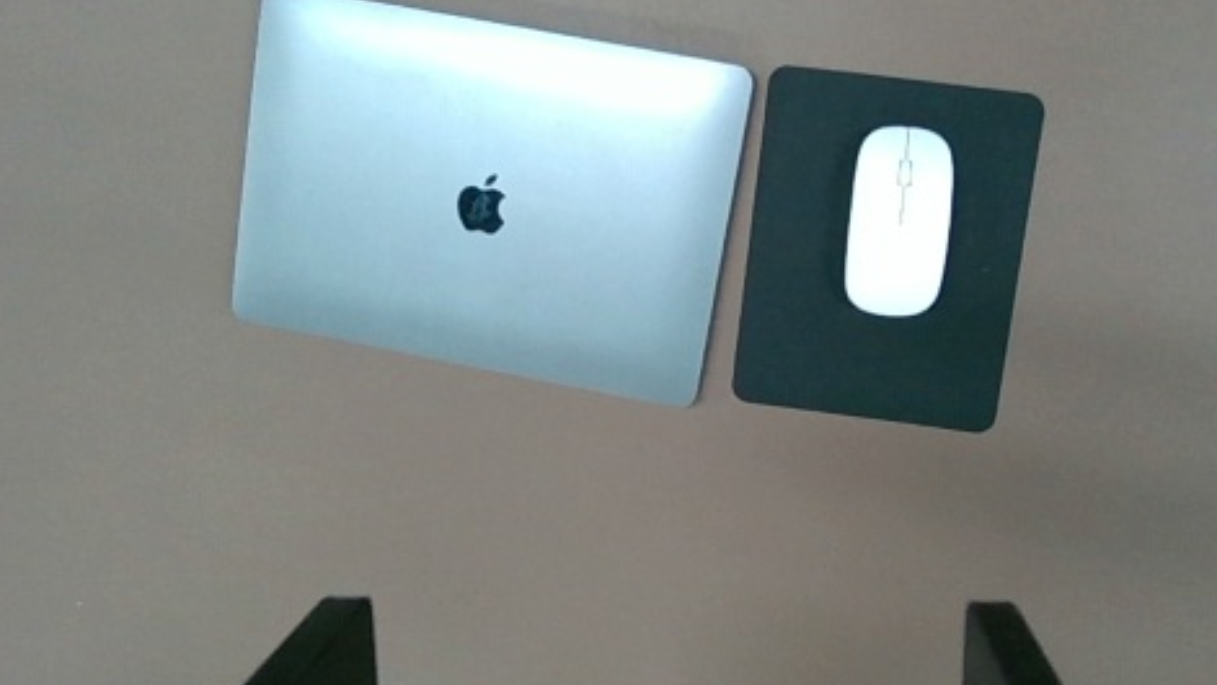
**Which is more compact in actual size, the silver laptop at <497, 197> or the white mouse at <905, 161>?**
the white mouse

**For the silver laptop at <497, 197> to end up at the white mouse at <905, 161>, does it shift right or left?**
right

